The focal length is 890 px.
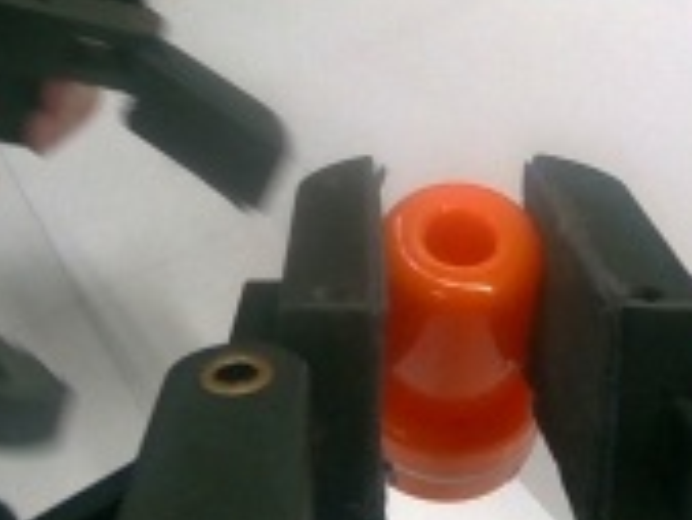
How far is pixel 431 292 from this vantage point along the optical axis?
89 millimetres

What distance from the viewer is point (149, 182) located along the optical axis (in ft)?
1.124

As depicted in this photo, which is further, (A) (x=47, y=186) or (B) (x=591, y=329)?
(A) (x=47, y=186)

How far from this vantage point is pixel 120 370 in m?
0.264

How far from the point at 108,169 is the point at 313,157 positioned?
0.084 meters

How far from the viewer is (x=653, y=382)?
7.3 centimetres

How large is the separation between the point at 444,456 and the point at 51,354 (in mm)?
204

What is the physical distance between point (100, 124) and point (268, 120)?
207 millimetres

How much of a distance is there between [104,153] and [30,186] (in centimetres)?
3.1

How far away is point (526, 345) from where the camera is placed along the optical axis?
94mm

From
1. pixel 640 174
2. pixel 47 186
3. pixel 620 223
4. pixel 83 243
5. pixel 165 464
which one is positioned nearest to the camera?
pixel 165 464

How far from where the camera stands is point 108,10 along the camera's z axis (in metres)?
0.194

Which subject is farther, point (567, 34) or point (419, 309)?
point (567, 34)

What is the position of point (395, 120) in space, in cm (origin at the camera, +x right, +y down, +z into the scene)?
(2.0, -5.5, 34.7)

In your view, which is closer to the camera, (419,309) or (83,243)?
(419,309)

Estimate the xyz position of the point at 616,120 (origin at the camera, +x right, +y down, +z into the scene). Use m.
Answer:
(0.100, -0.051, 0.321)

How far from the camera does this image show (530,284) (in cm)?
9.0

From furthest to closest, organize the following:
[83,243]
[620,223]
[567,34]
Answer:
[567,34] → [83,243] → [620,223]

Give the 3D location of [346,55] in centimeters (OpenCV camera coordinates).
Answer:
(0.0, -9.3, 39.7)

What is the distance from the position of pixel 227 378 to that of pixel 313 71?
1.104 ft

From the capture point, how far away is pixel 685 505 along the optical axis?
74mm

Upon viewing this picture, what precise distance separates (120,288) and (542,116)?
0.543ft

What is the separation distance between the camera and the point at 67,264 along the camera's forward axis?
30.9 centimetres
